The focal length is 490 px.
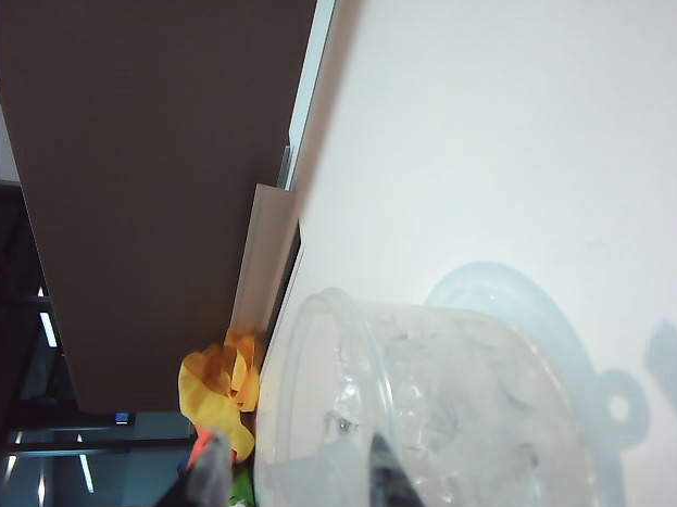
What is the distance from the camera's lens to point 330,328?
0.23 metres

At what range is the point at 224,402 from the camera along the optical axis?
2.822ft

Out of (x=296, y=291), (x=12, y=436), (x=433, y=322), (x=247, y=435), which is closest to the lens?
(x=433, y=322)

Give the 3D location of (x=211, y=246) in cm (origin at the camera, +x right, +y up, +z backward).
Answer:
(-19.6, 1.0, -76.7)

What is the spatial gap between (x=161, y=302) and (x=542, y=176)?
776 mm

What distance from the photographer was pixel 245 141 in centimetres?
62.8

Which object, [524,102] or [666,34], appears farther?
[524,102]

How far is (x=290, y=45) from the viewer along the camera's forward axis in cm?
54.1

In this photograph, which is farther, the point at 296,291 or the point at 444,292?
the point at 296,291

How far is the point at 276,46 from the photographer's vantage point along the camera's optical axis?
0.54m

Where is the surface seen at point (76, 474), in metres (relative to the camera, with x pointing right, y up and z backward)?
(-2.411, -2.043, -4.623)

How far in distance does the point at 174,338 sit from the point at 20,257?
4.62 meters

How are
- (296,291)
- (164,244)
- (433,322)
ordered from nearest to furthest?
(433,322), (296,291), (164,244)

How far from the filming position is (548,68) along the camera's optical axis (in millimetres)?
189

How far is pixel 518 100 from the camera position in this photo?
0.20 meters

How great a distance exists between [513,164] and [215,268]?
0.66 meters

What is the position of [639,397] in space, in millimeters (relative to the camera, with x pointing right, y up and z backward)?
(86, -41, -140)

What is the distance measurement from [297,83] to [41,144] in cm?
31.0

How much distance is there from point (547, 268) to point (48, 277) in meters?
0.78

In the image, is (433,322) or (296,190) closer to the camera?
(433,322)

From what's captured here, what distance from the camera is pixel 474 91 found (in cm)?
24.0

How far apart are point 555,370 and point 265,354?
0.68m

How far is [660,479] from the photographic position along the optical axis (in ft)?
0.43
